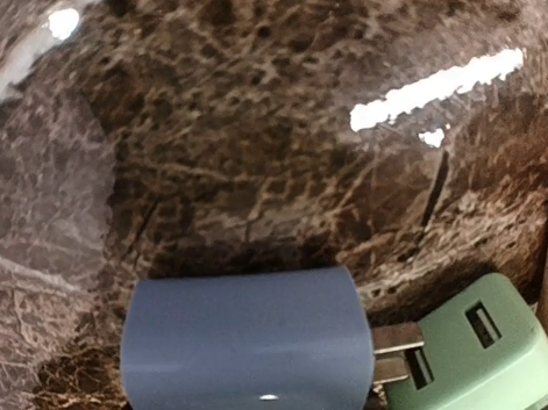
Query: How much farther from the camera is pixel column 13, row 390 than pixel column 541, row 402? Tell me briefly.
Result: Pixel column 13, row 390 sits deeper in the scene than pixel column 541, row 402, by 22 mm.
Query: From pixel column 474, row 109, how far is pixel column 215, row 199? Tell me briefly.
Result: From pixel column 474, row 109 to pixel column 215, row 199 it is 51 mm.
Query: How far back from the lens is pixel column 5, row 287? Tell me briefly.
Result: Pixel column 5, row 287 appears at a camera distance of 80 mm.
